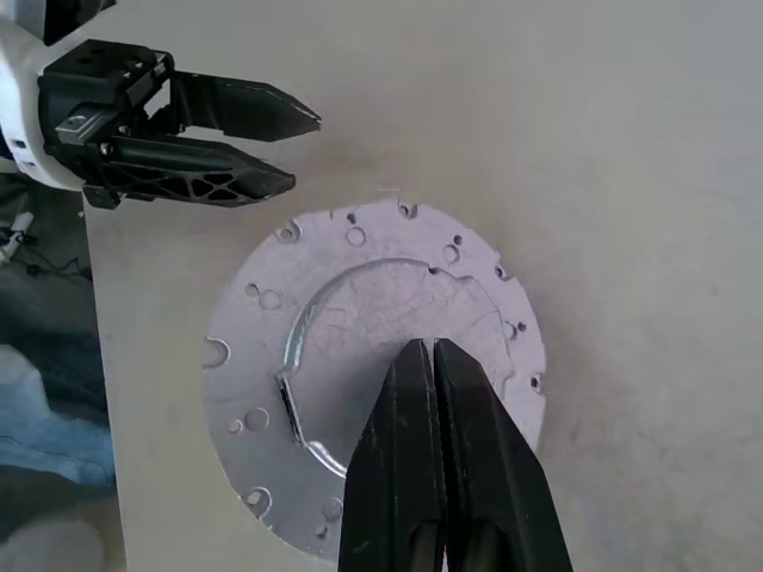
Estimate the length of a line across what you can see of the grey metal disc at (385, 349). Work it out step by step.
Real size ~ 8.3 cm
Endpoints: (215, 446), (511, 278)
Size in pixels = sqrt((511 - 215)**2 + (446 - 278)**2) = 340 px
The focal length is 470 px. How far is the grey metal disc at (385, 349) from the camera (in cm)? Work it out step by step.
Distance from the camera = focal length * real size / size in pixels = 470 * 8.3 / 340 = 11.5 cm
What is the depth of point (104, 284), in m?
0.281
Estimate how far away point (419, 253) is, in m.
0.118
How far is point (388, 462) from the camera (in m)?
0.066
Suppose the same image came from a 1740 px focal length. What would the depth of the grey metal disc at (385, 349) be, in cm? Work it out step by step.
Distance from the camera = focal length * real size / size in pixels = 1740 * 8.3 / 340 = 42.5 cm
